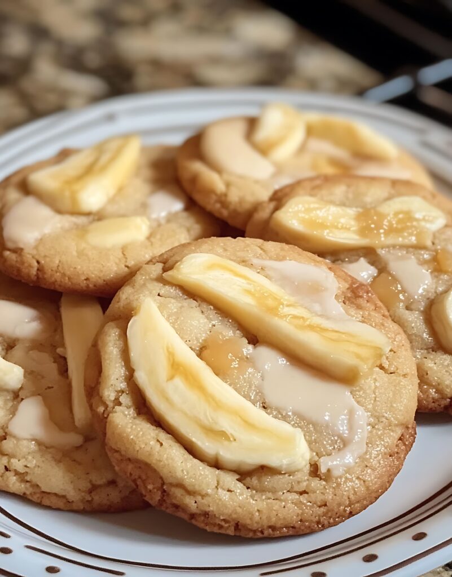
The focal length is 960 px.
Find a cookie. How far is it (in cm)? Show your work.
Location: (252, 390)
Edges: (99, 333), (409, 448)
Span in pixels = √((409 - 99)² + (448 - 333)²) = 331 px
True span ≈ 8.2 cm
Depth = focal length · true span / span in pixels = 960 · 8.2 / 331 = 23.8 cm
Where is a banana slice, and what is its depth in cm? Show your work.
Location: (281, 317)
Edges: (177, 263), (377, 364)
Span in pixels = √((377 - 177)² + (364 - 263)²) = 224 px
True span ≈ 5.7 cm
Depth = focal length · true span / span in pixels = 960 · 5.7 / 224 = 24.4 cm
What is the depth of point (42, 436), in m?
0.248
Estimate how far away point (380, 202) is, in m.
0.292
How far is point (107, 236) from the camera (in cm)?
28.0
